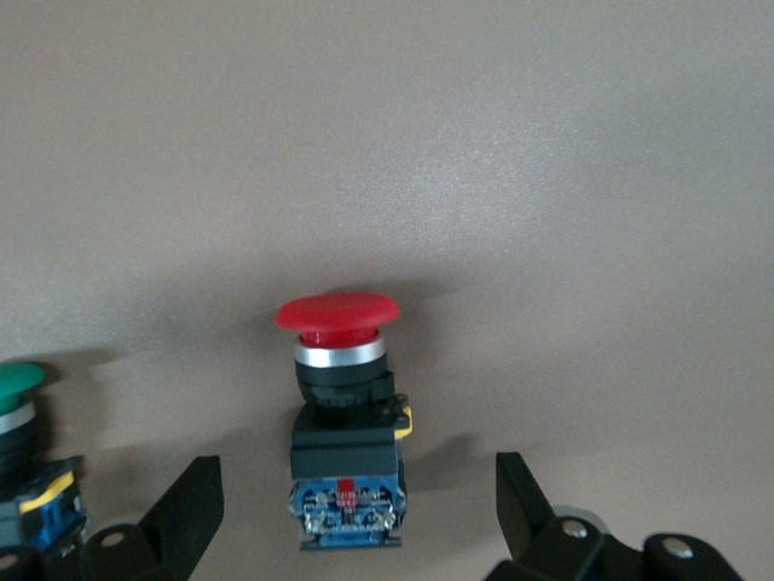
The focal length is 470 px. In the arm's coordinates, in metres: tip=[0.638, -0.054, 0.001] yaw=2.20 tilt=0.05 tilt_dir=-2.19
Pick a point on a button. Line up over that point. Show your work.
Button: pixel (342, 400)
Spot straight below the gripper: (358, 462)
Gap right in the image ≈ -0.004 m
Gap up in the image ≈ 0.027 m
Image right, in the arm's axes = (cos(yaw), sin(yaw)) = (cos(2.20), sin(2.20)) = (-0.589, 0.808)
Image up, in the arm's axes = (-sin(yaw), cos(yaw)) = (-0.808, -0.589)
Move = gap right × image right + gap up × image up = -0.004 × (-0.589, 0.808) + 0.027 × (-0.808, -0.589) = (-0.019, -0.019) m
New position = tip + move = (0.638, -0.054) + (-0.019, -0.019) = (0.619, -0.073) m
Length of the move = √((-0.019)² + (-0.019)²) = 0.027 m
Lined up before the move (within 0.02 m)? 0.027 ≥ 0.02, so no
